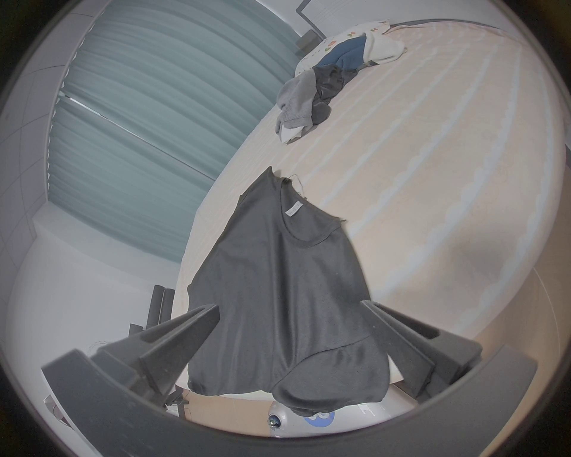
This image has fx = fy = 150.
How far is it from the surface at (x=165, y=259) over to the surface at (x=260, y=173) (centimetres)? The distance is about 257.5 centimetres.
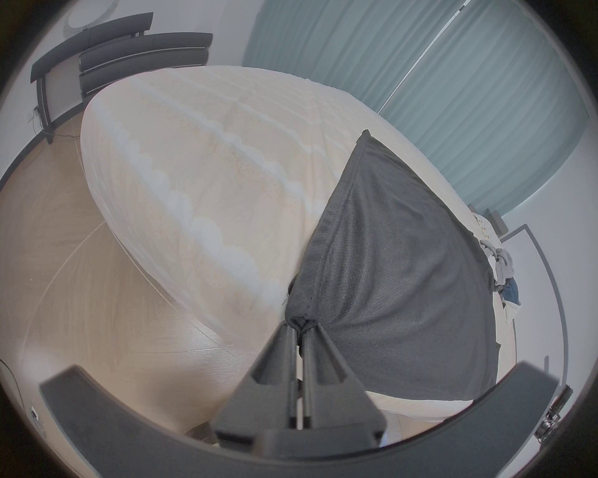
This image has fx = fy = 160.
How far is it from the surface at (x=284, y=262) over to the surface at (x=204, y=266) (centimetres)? The distance is about 5.0 centimetres.
